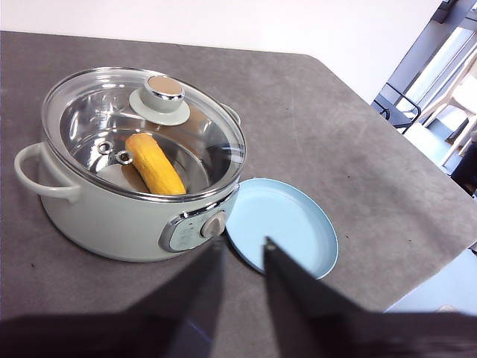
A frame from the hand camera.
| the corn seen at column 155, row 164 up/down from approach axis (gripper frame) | Down: 65 millimetres |
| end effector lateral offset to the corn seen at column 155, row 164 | Left: 116 millimetres |
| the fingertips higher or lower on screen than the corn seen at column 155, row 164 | Lower |
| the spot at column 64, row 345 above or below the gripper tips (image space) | Below |
